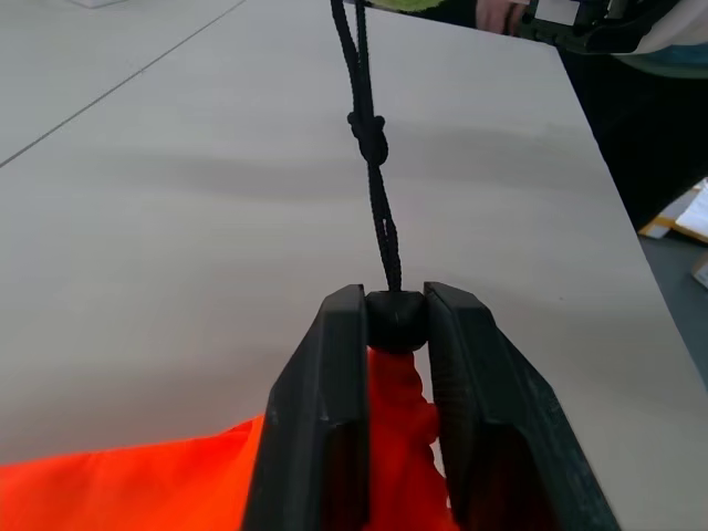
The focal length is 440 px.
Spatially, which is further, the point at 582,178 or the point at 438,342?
the point at 582,178

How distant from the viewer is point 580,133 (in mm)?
389

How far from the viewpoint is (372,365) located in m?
0.095

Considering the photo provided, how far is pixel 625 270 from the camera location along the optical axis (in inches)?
10.22

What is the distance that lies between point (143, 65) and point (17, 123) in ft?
0.409

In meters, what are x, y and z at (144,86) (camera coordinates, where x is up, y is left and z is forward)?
(0.144, 0.167, 0.348)

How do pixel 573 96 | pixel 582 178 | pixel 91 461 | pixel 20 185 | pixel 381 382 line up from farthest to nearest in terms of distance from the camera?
pixel 573 96
pixel 582 178
pixel 20 185
pixel 91 461
pixel 381 382

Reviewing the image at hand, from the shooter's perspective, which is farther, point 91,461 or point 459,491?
point 91,461

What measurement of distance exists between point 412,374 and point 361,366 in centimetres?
3.1

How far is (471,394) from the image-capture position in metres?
0.065

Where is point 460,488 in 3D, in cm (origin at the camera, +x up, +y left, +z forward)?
(-3.5, -1.7, 6.9)

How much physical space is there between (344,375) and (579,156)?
1.186 ft

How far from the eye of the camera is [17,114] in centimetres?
29.5

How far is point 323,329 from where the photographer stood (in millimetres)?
78

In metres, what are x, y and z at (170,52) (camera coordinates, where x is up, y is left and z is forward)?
(0.199, 0.170, 0.404)

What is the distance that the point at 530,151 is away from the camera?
0.352 m

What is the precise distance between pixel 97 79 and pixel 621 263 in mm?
405

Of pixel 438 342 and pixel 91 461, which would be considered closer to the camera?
pixel 438 342

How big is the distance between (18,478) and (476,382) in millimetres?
136

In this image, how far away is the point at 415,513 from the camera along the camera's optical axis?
0.070 meters

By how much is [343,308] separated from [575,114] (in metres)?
0.427

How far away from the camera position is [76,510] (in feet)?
0.398

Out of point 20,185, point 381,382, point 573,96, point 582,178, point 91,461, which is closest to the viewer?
point 381,382
